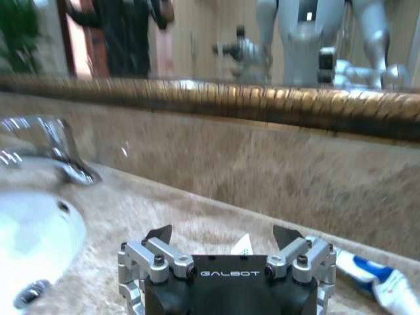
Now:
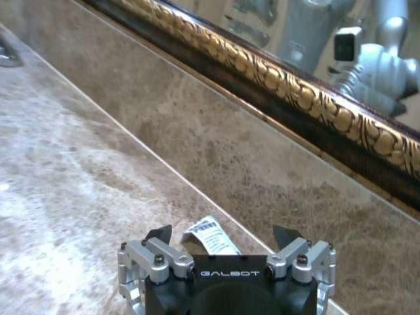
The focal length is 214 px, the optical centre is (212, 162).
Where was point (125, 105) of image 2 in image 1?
[198, 177]
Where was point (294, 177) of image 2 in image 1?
[376, 171]
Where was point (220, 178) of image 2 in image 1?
[304, 202]
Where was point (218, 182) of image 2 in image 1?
[302, 207]
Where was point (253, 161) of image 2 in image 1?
[333, 174]
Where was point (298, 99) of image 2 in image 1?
[364, 108]
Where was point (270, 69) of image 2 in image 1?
[333, 96]
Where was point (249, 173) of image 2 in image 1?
[331, 186]
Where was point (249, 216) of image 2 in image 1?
[339, 225]
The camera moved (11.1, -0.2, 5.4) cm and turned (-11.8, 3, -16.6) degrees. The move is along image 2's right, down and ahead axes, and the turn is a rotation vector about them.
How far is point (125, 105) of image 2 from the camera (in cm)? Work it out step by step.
Match in image 1: (198, 177)
Lens distortion: small, but non-square pixels can throw off triangulation
Depth by eye ~ 37.6 cm
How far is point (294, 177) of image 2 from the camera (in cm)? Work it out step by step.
Match in image 1: (376, 171)
Lens distortion: small
Corrected for the turn = (376, 171) rotated by (11.8, -3, 16.6) degrees = (355, 171)
Disparity in x = 355 - 294 = 61 px
Pixels from centre = 355 - 212 = 143 px
Depth = (focal length * move right - pixels from centre * move ahead) / disparity = (214 * 11.1 - 143 * 5.4) / 61 = (2375.4 - 772.2) / 61 = 1603.2 / 61 = 26.3 cm
